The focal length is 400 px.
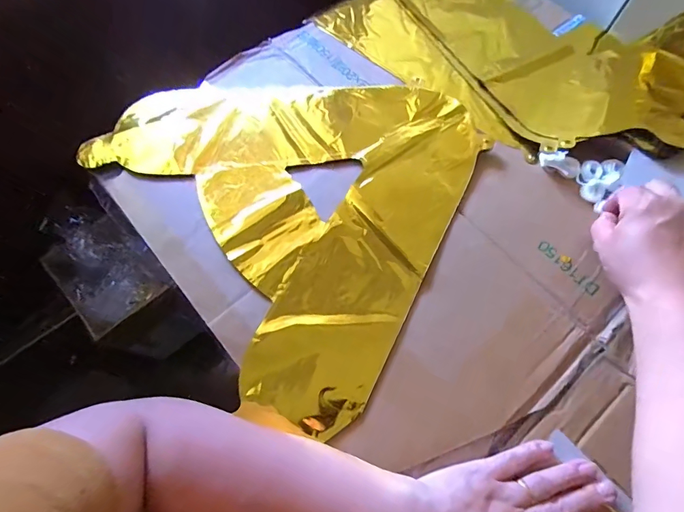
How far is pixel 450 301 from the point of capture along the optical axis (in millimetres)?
355

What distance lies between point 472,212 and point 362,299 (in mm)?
139

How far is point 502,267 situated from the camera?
14.46 inches

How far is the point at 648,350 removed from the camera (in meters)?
0.269

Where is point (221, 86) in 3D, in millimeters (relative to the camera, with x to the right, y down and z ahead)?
(-143, -200, 466)

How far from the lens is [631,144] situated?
39.6 centimetres

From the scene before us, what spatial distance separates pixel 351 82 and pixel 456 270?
0.251 m

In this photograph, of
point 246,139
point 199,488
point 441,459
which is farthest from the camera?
point 246,139

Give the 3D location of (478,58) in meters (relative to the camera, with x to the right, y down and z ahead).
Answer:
(0.161, -0.233, 0.466)

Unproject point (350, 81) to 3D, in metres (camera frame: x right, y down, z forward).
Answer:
(0.010, -0.202, 0.458)

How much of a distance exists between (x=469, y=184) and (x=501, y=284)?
0.108 m

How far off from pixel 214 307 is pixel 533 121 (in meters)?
0.385

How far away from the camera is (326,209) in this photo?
0.387m

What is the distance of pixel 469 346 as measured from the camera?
1.126 ft

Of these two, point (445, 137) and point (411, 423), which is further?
point (445, 137)

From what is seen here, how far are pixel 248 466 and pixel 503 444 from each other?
202 millimetres

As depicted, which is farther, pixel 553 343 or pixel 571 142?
pixel 571 142

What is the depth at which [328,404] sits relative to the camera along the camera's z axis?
347 millimetres

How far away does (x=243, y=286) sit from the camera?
37.2 cm

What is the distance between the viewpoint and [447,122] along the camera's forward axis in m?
0.423

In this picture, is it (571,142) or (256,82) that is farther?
(256,82)

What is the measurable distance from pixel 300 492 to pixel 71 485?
130mm

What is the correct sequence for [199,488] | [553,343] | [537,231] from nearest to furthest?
[199,488]
[553,343]
[537,231]
